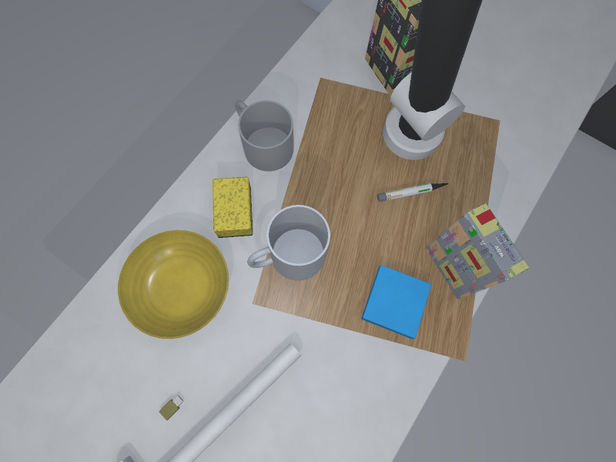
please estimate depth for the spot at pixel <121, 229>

65.9 inches.

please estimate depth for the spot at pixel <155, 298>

26.1 inches.

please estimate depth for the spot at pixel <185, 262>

26.8 inches.

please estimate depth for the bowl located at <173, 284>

26.4 inches.

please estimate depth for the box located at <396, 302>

25.7 inches.

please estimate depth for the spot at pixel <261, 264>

25.7 inches.

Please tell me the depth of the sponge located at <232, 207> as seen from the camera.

26.5 inches.

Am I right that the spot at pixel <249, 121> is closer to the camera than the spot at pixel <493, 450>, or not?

Yes.

